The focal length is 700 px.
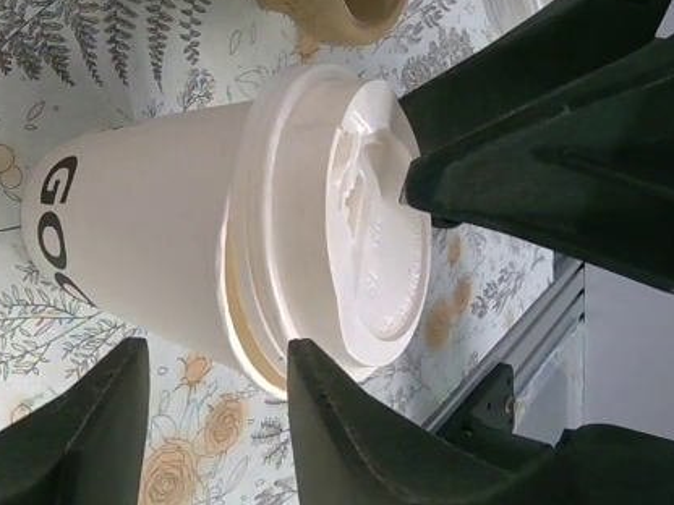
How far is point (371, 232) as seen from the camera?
0.634 feet

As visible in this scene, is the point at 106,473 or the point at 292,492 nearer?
the point at 106,473

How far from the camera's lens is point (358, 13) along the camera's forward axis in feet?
0.999

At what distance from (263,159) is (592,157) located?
0.086m

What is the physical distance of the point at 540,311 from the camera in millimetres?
692

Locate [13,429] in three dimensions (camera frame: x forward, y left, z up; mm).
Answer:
(88, 43, -24)

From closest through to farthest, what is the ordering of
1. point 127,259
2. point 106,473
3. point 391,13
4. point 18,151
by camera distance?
1. point 106,473
2. point 127,259
3. point 18,151
4. point 391,13

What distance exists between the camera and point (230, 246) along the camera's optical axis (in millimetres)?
160

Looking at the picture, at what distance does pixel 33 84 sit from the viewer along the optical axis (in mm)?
232

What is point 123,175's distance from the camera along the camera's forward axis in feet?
0.622

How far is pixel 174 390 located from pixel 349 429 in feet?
0.752

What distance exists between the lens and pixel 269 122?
0.536 feet

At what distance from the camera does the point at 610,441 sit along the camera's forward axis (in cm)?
48.2

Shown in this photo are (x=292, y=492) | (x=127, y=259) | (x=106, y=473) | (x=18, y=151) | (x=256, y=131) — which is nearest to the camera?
(x=106, y=473)

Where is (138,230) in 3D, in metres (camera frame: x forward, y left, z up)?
(0.179, 0.053, 0.006)

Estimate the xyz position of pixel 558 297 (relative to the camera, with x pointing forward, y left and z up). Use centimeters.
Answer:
(73.0, -21.4, -4.4)

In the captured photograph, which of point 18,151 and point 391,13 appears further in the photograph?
point 391,13

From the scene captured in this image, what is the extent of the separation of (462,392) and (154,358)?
33.0 cm

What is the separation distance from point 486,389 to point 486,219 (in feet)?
1.352

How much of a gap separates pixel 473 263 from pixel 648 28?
333 mm

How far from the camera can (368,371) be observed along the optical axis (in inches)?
7.32

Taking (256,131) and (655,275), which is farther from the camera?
(655,275)

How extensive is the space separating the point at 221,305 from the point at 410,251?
73 mm
